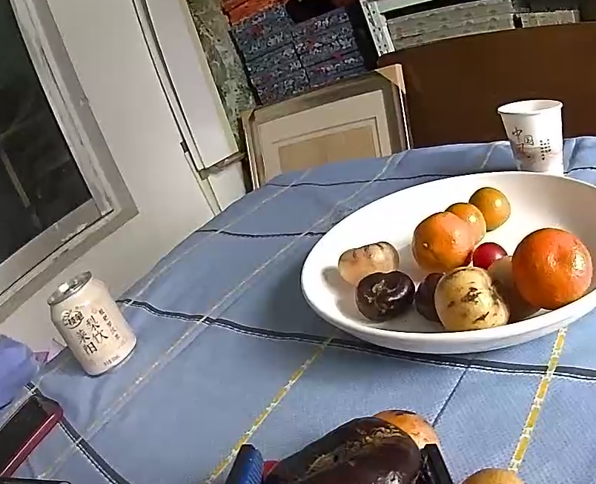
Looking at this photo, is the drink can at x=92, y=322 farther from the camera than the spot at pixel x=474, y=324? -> Yes
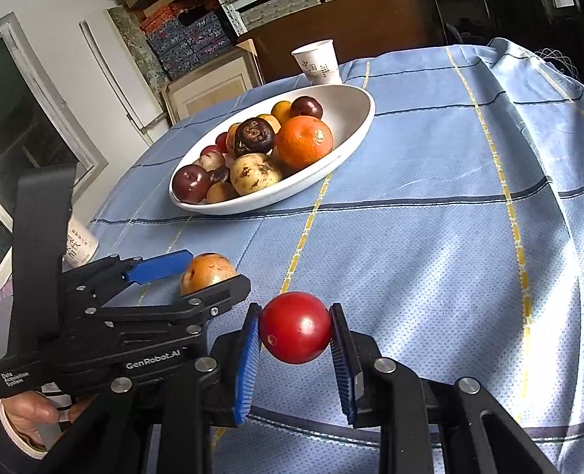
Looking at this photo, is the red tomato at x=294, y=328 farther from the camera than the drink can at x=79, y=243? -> No
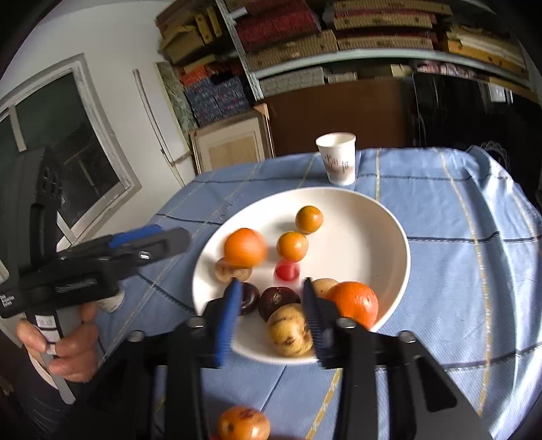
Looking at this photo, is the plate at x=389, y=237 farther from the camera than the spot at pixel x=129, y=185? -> No
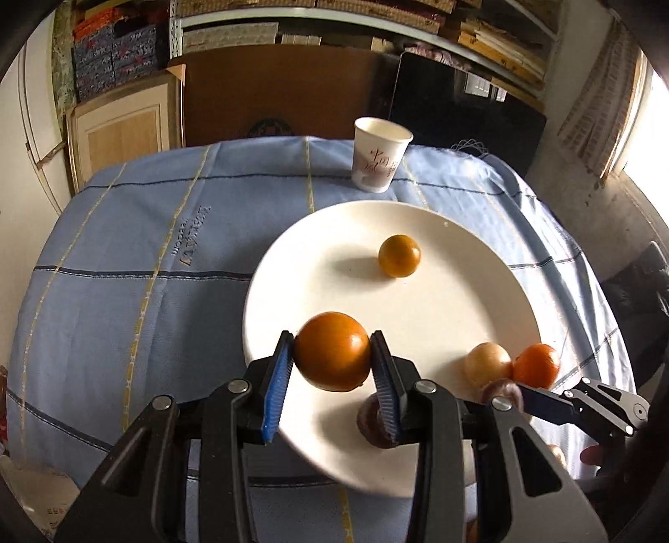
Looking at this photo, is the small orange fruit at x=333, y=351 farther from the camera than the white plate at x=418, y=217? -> No
